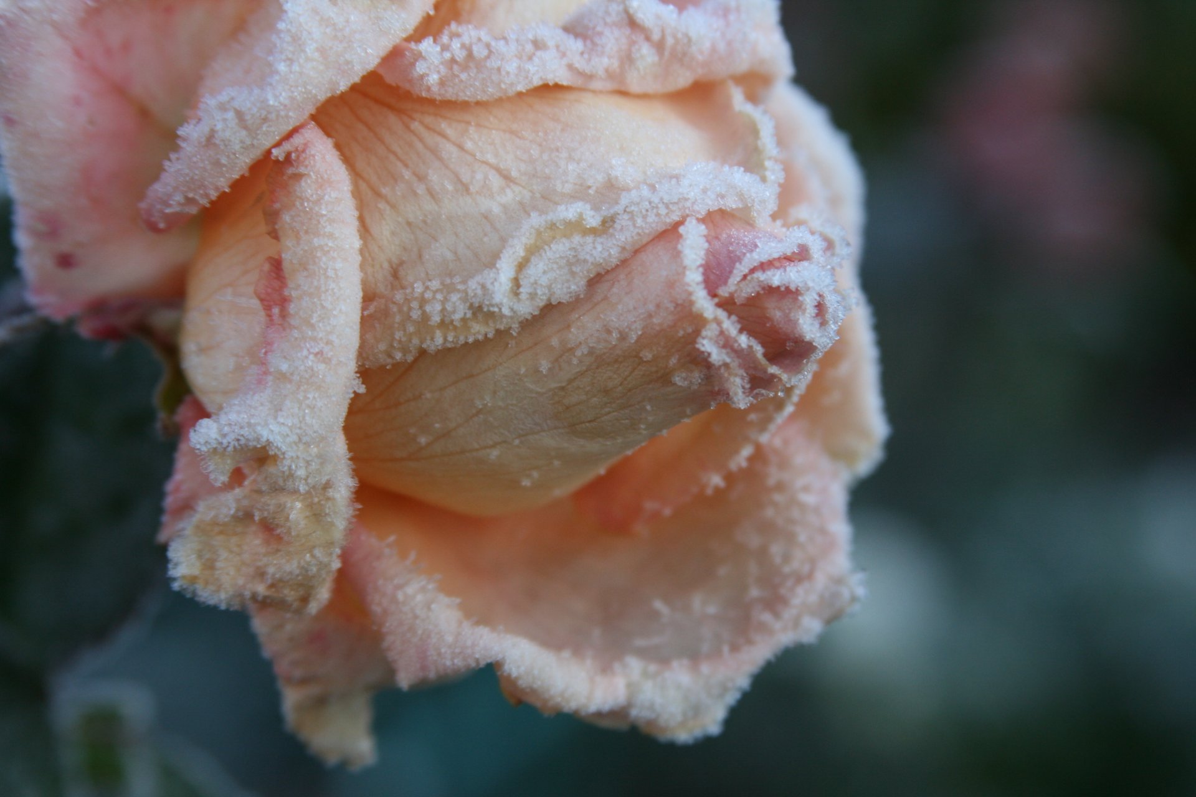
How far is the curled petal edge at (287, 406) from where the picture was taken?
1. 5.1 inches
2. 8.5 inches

1

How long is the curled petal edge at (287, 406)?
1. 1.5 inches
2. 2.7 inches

1

